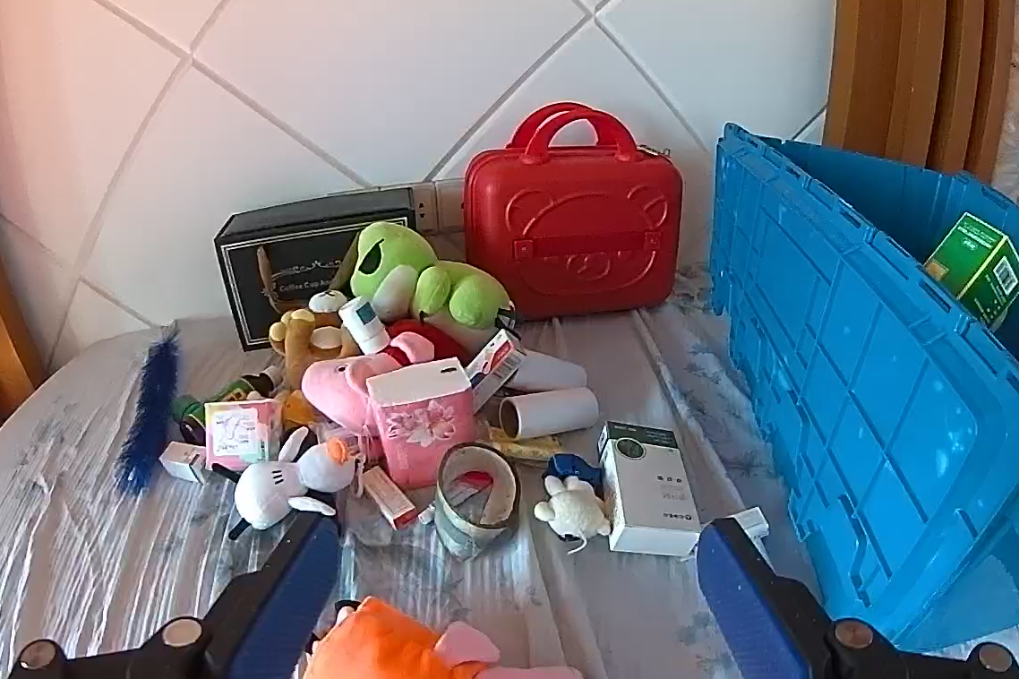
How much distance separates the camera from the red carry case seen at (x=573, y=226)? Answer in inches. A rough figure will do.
Roughly 26 in.

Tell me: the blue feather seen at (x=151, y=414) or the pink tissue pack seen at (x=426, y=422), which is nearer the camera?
The pink tissue pack is nearer the lens.

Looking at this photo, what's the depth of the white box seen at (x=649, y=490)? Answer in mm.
Roughly 472 mm.

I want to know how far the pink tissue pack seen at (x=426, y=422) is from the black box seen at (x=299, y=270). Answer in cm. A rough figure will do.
Somewhere around 34 cm.

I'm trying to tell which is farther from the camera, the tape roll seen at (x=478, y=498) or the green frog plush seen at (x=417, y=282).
The green frog plush is the more distant one.

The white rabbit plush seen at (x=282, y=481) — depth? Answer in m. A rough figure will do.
0.46 m from the camera.

